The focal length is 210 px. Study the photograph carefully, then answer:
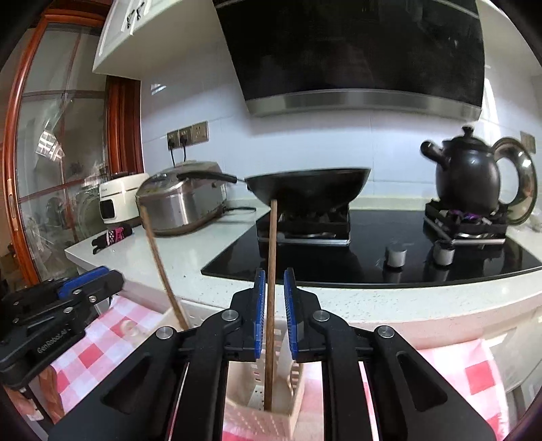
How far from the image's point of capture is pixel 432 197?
25.19 inches

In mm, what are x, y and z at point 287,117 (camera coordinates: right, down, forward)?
(56, -409, 724)

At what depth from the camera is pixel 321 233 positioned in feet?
1.44

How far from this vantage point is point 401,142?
24.53 inches

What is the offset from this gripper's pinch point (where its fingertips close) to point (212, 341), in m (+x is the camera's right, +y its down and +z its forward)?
(-0.022, 0.004, -0.067)

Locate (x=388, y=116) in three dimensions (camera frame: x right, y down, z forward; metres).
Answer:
(0.428, -0.398, 0.607)

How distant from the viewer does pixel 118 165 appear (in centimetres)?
91.3

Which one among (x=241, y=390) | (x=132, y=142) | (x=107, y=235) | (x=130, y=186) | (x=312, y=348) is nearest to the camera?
(x=312, y=348)

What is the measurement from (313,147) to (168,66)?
35.57 inches

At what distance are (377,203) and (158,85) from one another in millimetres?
1224

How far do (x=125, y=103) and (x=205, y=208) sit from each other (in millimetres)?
963

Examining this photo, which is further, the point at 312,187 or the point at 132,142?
the point at 132,142

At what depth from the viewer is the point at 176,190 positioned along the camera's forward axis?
1.796 ft

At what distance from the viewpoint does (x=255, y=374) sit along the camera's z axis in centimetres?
21.6

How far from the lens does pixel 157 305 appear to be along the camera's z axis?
0.37 meters

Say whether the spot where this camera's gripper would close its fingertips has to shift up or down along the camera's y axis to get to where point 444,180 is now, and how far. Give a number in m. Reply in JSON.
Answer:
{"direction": "up", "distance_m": 0.145}

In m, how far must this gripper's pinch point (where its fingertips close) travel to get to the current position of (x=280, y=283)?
0.20

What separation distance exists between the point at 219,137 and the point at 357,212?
63.7 cm

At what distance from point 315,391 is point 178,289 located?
10.65 inches

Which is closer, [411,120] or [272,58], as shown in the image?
[272,58]

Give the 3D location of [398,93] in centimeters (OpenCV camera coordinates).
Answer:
(40.3, -41.9, 47.9)

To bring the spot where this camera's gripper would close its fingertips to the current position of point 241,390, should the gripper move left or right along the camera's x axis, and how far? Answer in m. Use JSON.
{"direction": "left", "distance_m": 0.037}

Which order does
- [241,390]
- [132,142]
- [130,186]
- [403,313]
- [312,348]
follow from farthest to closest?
[132,142]
[130,186]
[403,313]
[241,390]
[312,348]

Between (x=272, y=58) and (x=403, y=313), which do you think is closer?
(x=403, y=313)

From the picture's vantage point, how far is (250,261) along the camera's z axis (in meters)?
0.39

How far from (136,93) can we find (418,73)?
4.466 feet

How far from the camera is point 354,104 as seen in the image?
58.1 centimetres
